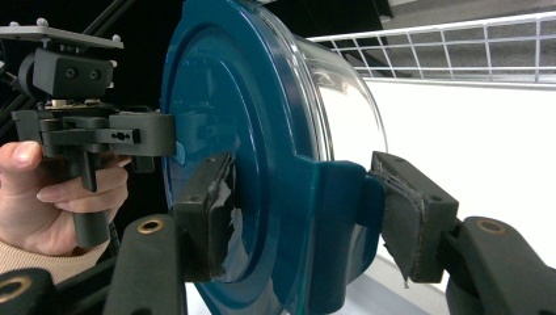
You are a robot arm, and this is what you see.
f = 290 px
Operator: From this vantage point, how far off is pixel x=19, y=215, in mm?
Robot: About 213 mm.
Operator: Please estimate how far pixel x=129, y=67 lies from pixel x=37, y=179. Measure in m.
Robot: About 0.897 m.
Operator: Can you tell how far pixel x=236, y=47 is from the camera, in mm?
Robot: About 96 mm.
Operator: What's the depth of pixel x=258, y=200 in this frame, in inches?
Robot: About 3.3 in.
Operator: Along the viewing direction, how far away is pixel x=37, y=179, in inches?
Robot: About 7.9 in.
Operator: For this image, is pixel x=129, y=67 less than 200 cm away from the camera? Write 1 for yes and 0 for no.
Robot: 1
